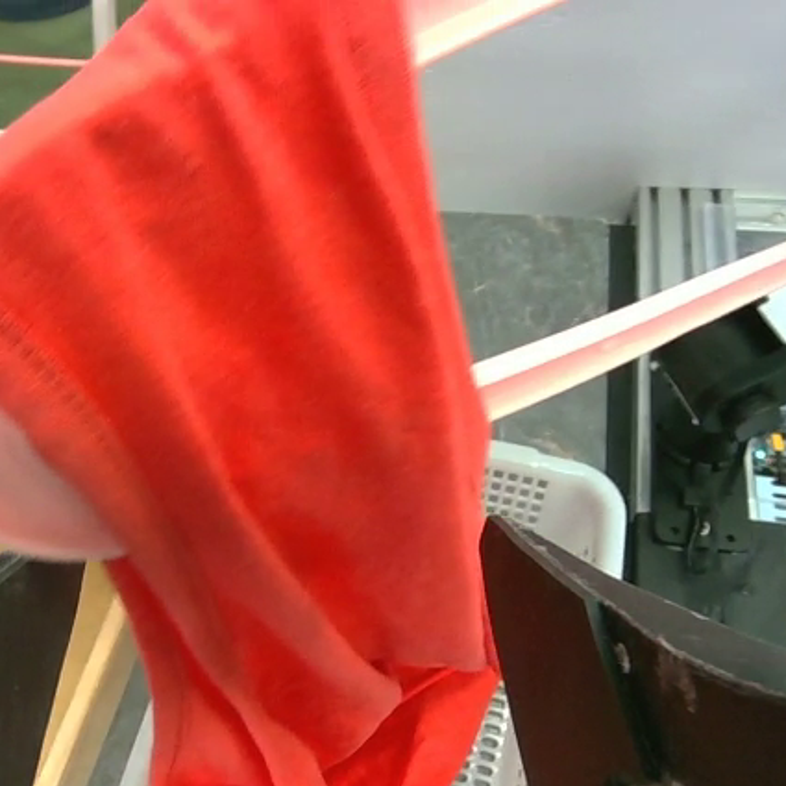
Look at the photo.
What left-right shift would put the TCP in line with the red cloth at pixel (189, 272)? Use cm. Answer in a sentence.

It comes to 1.2 cm to the left.

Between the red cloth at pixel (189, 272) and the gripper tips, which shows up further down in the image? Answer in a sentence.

The gripper tips are further down in the image.

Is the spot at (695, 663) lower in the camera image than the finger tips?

Yes.

